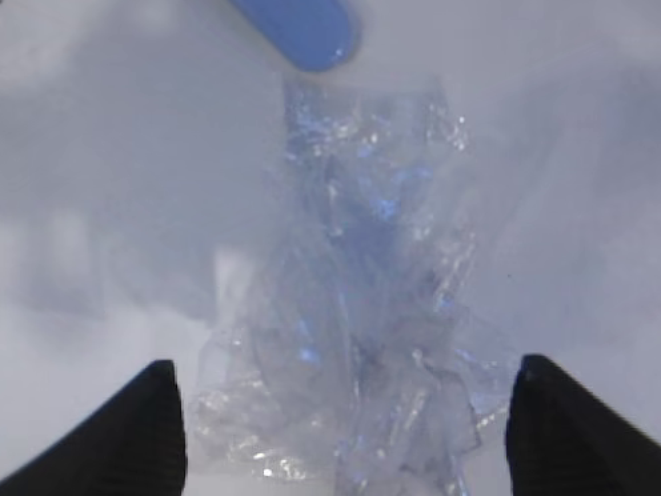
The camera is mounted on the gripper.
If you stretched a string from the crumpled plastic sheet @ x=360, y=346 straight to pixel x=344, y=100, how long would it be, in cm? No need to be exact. 6 centimetres
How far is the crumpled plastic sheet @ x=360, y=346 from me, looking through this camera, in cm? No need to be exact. 16 centimetres
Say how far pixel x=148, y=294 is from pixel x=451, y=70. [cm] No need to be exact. 8 centimetres
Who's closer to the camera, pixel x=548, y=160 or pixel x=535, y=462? pixel x=535, y=462
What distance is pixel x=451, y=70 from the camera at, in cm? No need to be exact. 13 centimetres
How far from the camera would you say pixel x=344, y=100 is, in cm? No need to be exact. 14 centimetres
